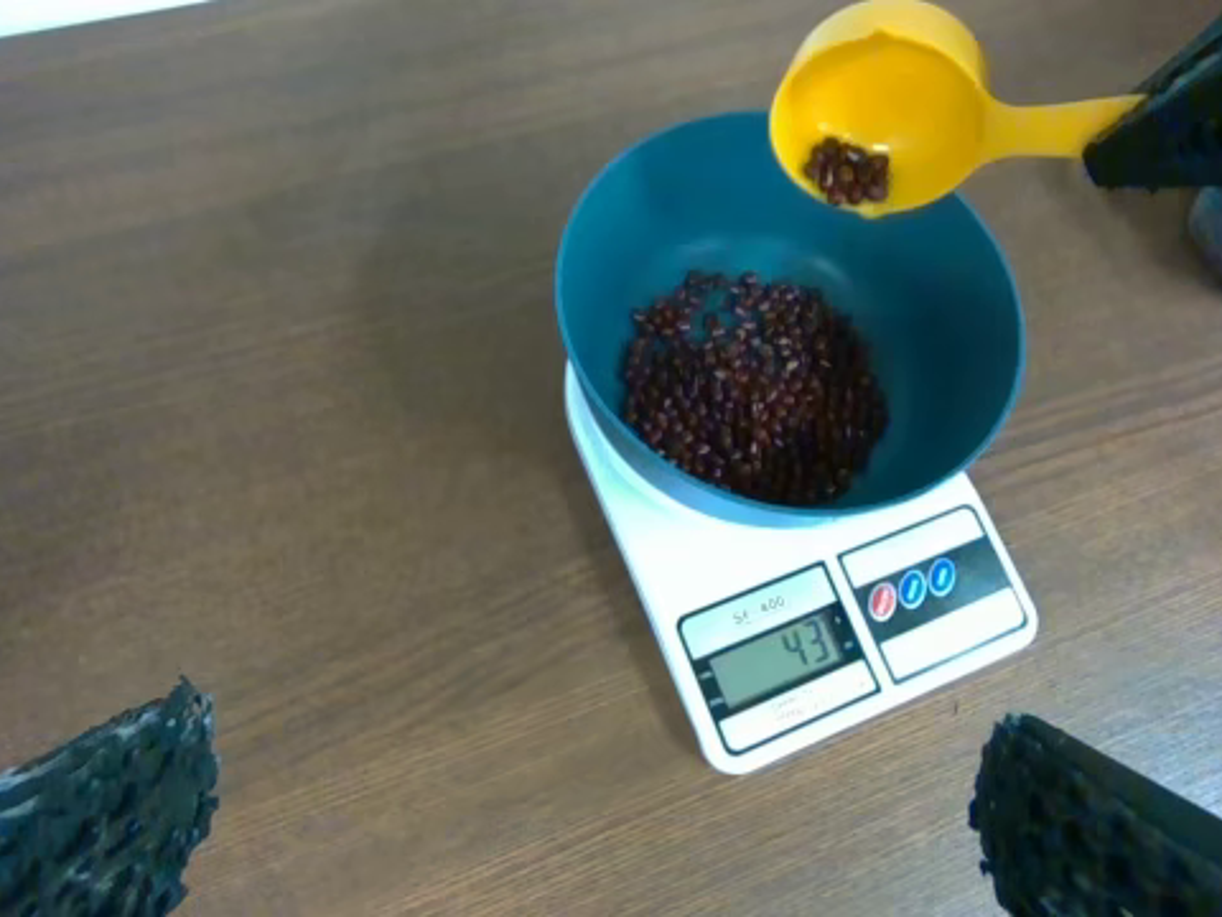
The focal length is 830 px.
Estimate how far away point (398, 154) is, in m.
0.437
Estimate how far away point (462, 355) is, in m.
0.390
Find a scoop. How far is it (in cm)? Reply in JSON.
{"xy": [882, 90], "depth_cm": 24.8}
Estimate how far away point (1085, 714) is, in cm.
34.6
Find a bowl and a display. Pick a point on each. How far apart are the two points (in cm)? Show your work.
Bowl: pixel (691, 205), depth ≈ 35.0 cm
Display: pixel (793, 650), depth ≈ 32.7 cm
Gap across the image ≈ 18.7 cm
Depth gap = 35.0 - 32.7 = 2.3 cm
Total distance = √(gap across the image² + depth gap²) = √(18.7² + 2.3²) = 18.8 cm
